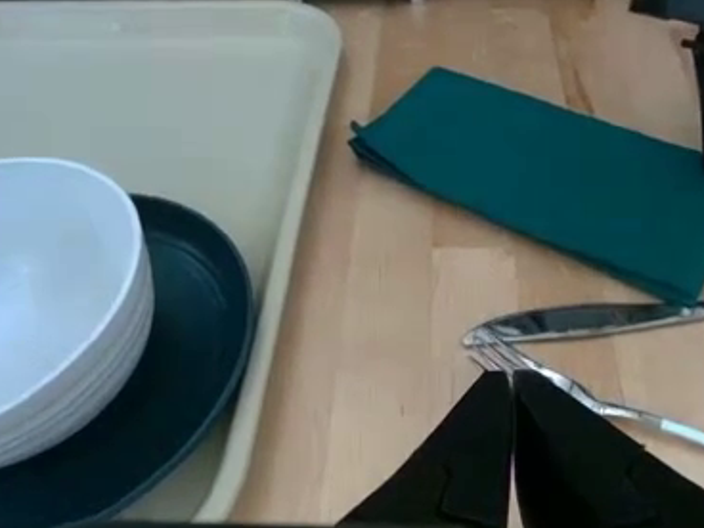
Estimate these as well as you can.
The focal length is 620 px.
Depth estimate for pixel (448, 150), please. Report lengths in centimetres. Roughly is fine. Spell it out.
Forty-one centimetres
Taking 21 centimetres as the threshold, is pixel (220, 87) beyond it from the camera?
Yes
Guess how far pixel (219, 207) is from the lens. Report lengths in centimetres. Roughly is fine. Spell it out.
Forty centimetres
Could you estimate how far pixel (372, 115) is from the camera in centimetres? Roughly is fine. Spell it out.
Forty-five centimetres
